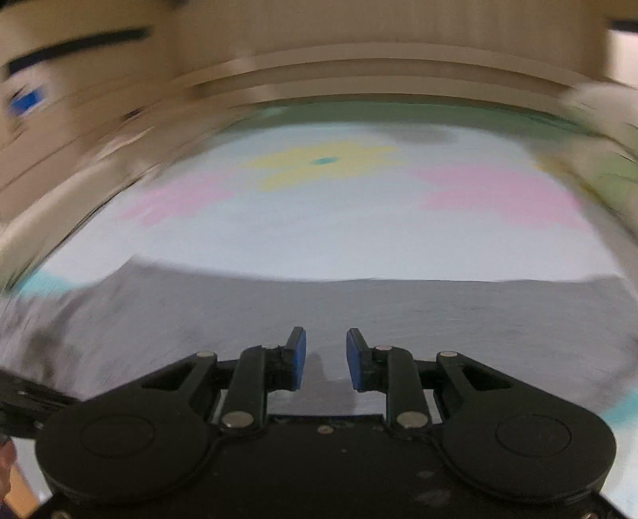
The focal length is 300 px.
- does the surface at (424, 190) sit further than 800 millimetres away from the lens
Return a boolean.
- False
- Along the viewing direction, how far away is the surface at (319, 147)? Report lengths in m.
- 0.603 metres
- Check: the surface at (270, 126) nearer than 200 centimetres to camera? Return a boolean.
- True
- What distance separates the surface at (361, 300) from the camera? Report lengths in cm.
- 23.5 centimetres
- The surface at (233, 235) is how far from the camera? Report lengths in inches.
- 14.9 inches
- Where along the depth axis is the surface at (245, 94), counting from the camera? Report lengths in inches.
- 41.7 inches
